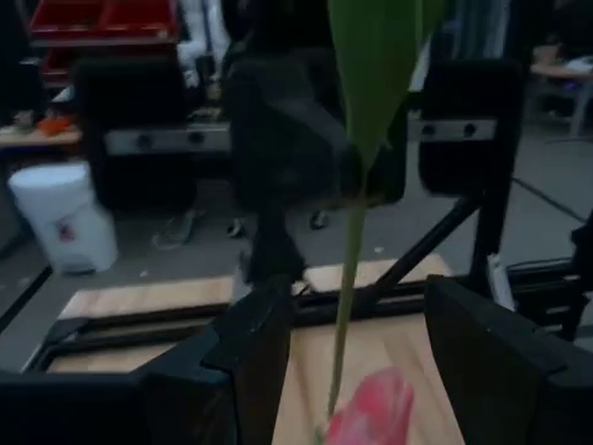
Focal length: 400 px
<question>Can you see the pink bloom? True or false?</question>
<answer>True</answer>
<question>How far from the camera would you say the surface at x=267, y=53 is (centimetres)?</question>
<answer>From where the picture was taken, the surface at x=267, y=53 is about 18.9cm away.</answer>
